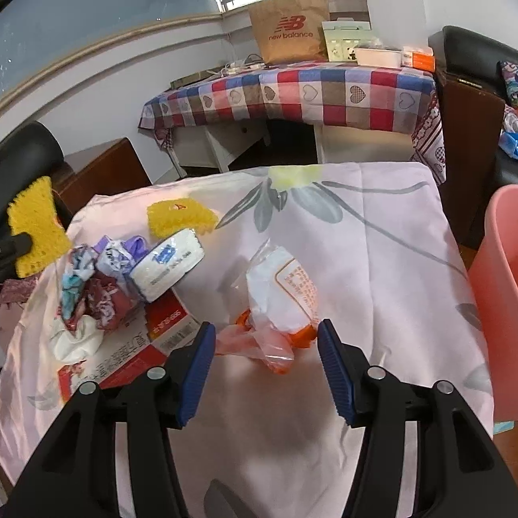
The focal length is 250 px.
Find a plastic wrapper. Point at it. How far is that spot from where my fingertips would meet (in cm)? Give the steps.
Where the fingertips would meet: at (267, 330), depth ≈ 12.9 cm
Plastic wrapper: at (279, 322), depth ≈ 12.2 cm
Ahead = object depth - fingertip depth = 12.2 - 12.9 = -0.7 cm
Right of the fingertips ≈ 0.6 cm
Down from the fingertips ≈ -0.6 cm
Distance = sqrt(ahead^2 + right^2 + down^2) = sqrt((-0.7)^2 + 0.6^2 + (-0.6)^2) = 1.1 cm
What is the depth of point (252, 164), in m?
1.27
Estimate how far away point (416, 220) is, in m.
0.17
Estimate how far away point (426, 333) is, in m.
0.12
